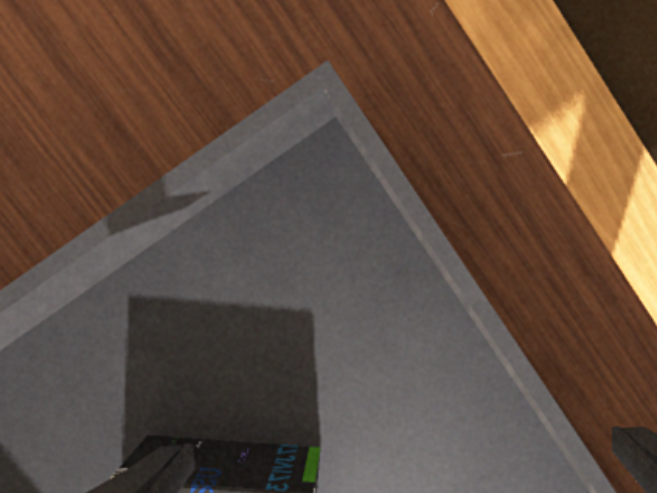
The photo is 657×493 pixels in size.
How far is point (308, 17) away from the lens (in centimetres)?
18.2

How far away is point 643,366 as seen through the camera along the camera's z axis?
18.7 centimetres

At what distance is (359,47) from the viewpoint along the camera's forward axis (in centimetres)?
18.2

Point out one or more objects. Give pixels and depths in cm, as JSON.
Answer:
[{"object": "bin", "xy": [281, 360], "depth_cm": 19.3}]

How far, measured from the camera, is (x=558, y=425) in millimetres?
133

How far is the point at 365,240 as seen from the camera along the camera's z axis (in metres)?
0.19

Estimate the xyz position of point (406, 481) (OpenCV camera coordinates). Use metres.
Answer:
(0.028, 0.085, 0.195)

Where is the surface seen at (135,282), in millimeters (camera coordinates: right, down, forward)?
(-64, 12, 193)

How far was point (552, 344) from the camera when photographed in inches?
7.43

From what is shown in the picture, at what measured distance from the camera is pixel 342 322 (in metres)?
0.19

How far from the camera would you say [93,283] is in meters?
0.19
